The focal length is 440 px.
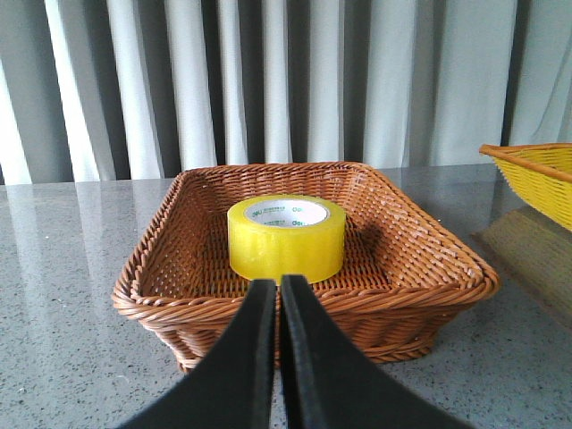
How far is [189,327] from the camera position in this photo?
256 mm

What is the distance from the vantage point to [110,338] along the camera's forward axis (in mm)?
340

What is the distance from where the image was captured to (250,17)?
729mm

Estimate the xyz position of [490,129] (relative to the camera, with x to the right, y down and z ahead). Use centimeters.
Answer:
(36.4, -11.7, 78.9)

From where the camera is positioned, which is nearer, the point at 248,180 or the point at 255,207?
the point at 255,207

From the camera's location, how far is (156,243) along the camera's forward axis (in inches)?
13.57

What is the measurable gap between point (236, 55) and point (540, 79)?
0.531 m

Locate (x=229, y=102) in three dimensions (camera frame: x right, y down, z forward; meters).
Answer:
(-0.097, -0.157, 0.742)

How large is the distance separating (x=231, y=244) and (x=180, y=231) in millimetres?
57

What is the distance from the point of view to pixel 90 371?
0.306 m

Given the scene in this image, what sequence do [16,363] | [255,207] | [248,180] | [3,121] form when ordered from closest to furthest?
[16,363]
[255,207]
[248,180]
[3,121]

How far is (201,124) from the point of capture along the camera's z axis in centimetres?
74.7

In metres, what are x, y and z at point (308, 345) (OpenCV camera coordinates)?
(0.004, 0.026, 0.077)

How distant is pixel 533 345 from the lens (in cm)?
32.5

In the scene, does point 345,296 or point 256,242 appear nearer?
point 345,296

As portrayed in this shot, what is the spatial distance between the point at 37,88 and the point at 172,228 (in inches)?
19.04

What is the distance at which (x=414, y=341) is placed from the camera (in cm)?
30.5

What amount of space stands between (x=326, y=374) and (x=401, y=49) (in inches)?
29.34

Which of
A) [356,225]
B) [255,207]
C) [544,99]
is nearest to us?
[255,207]

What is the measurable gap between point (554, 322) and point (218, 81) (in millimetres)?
599

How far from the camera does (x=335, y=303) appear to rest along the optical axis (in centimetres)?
26.1

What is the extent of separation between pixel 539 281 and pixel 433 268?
0.141 m

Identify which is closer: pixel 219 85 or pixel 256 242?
pixel 256 242
